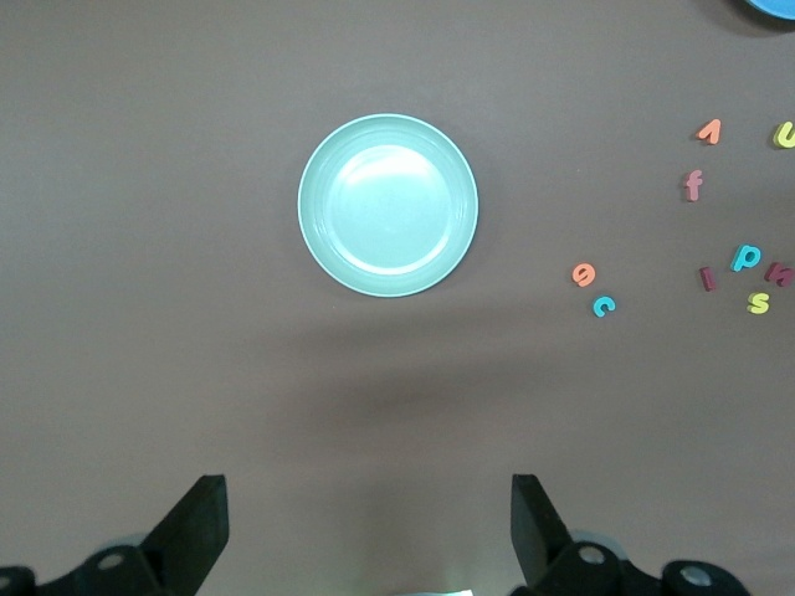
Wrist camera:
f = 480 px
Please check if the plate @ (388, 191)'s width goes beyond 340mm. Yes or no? No
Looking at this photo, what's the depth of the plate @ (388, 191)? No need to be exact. 541mm
